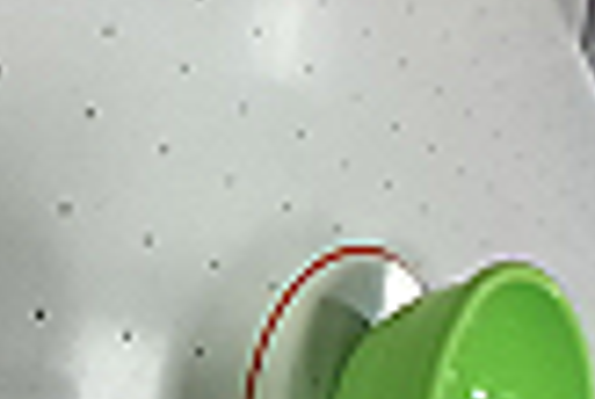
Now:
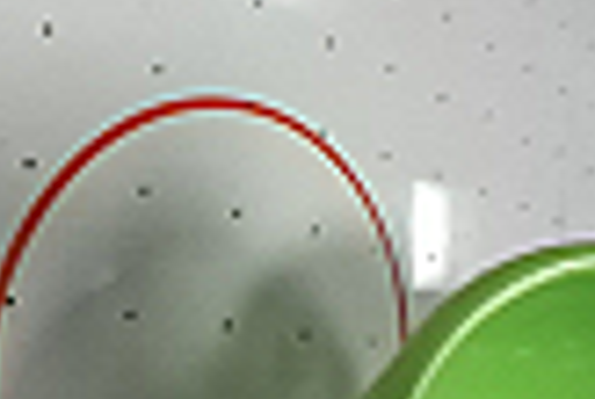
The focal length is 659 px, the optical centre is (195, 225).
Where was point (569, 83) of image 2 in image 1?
[564, 232]
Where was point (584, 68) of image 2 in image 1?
[574, 221]
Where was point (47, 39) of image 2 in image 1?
[285, 213]
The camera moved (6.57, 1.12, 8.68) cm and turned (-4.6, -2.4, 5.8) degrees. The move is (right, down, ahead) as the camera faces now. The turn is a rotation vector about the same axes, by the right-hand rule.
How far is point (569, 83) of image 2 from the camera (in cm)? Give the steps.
In image 1: (564, 232)
Lens distortion: small
Corrected for the turn = (564, 232) rotated by (4.6, 2.4, -5.8) degrees = (599, 139)
Parallax in y = 139 - 83 = 56 px
Pixels from centre = 139 - 225 = -86 px
Depth = (focal length · move down - pixels from centre · move ahead) / parallax = (659 · 1.12 - (-86) · 8.68) / 56 = (738.08 - (-746.48)) / 56 = 1484.56 / 56 = 26.5 cm
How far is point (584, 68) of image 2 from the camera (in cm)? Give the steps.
In image 1: (574, 221)
Lens distortion: small
Corrected for the turn = (574, 221) rotated by (4.6, 2.4, -5.8) degrees = (609, 126)
Parallax in y = 126 - 68 = 58 px
Pixels from centre = 126 - 225 = -99 px
Depth = (focal length · move down - pixels from centre · move ahead) / parallax = (659 · 1.12 - (-99) · 8.68) / 58 = (738.08 - (-859.32)) / 58 = 1597.4 / 58 = 27.5 cm
